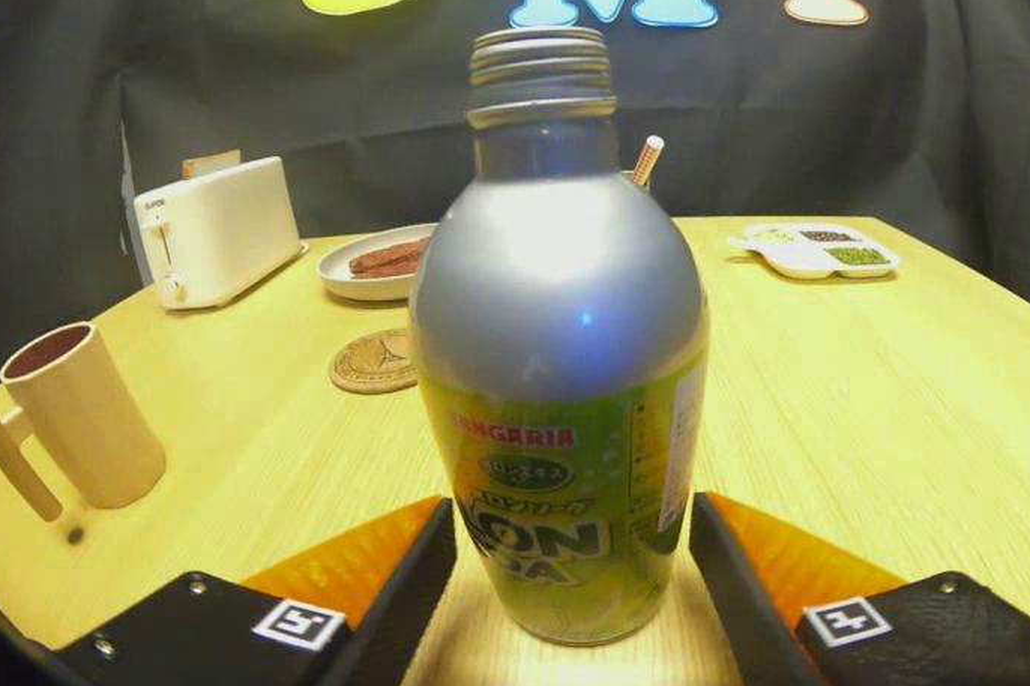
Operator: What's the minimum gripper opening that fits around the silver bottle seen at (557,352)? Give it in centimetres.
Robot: That'd be about 6.0 centimetres.
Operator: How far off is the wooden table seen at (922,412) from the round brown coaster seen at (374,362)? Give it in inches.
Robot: They're about 14.6 inches apart.
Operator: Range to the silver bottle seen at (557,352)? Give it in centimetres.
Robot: Maybe 8.6 centimetres.
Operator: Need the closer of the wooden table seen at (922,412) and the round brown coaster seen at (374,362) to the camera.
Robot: Should be the wooden table.
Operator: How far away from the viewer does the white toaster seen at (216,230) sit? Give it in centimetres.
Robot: Around 46.2 centimetres.
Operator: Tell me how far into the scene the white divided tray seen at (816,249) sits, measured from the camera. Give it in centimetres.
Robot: It's roughly 47.3 centimetres from the lens.
